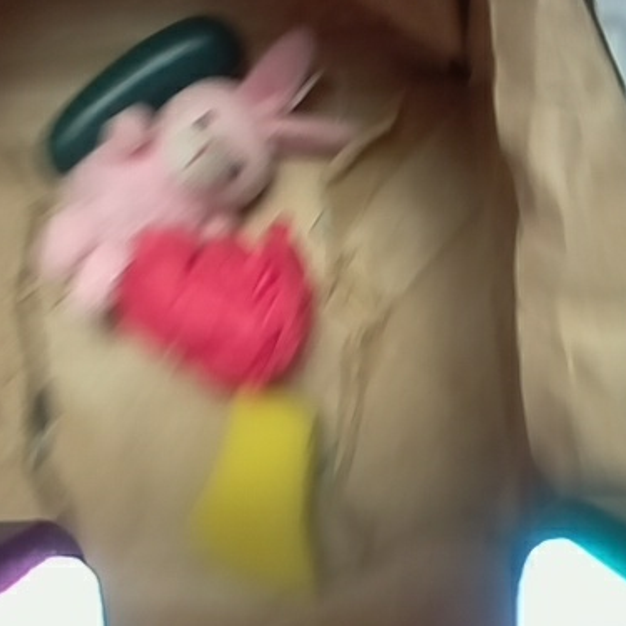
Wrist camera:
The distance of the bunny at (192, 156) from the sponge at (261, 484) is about 0.098 m.
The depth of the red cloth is 0.146 m.
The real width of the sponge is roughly 0.032 m.
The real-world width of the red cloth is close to 0.055 m.
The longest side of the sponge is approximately 0.056 m.
